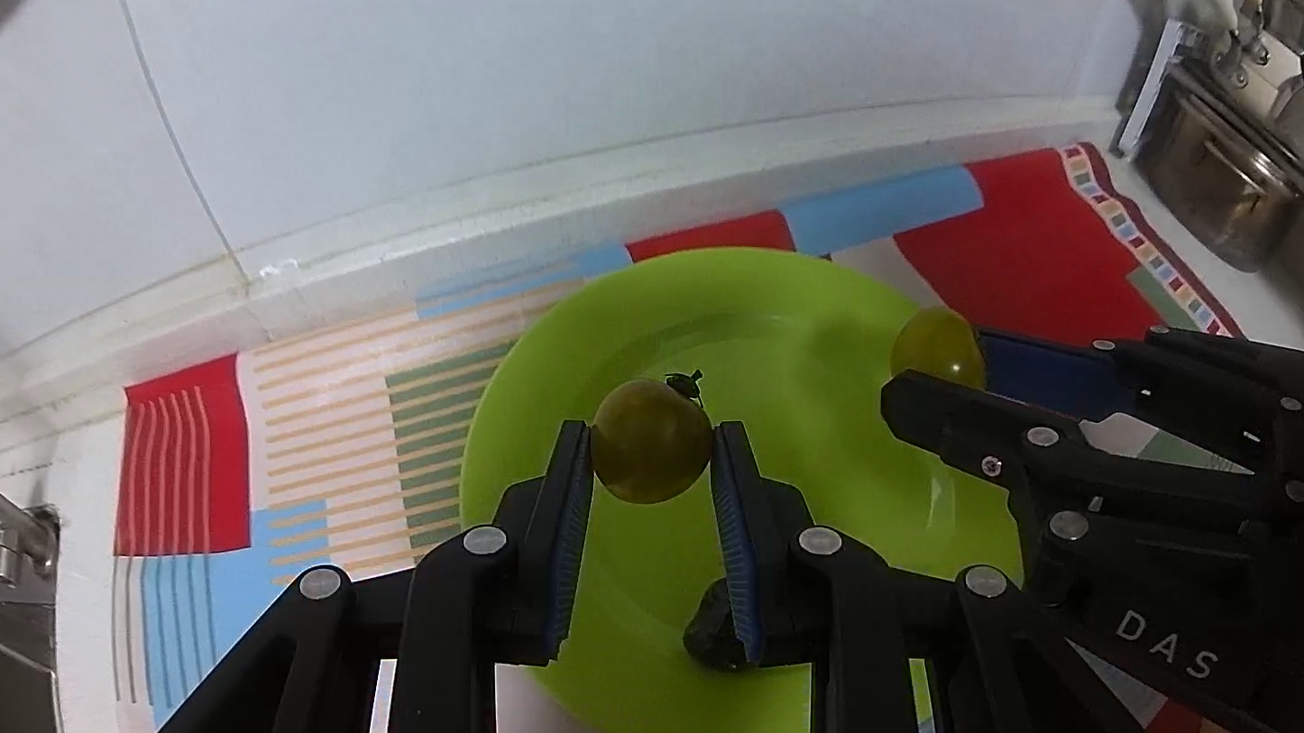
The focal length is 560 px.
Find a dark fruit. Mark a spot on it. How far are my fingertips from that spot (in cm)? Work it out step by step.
Where the fingertips would meet: at (649, 440), depth ~ 13.1 cm
Dark fruit: at (649, 431), depth ~ 10.7 cm
Forward = object depth - fingertip depth = 10.7 - 13.1 = -2.4 cm
Right of the fingertips ~ 0.0 cm
Down from the fingertips ~ -0.8 cm
Distance = sqrt(forward**2 + right**2 + down**2) = sqrt((-2.4)**2 + 0.0**2 + (-0.8)**2) = 2.5 cm
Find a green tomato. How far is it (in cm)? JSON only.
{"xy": [935, 341], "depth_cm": 13.3}
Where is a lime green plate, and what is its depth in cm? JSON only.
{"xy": [790, 337], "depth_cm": 23.9}
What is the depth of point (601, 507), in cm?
18.9
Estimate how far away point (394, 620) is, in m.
0.064
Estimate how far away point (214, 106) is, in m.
0.158
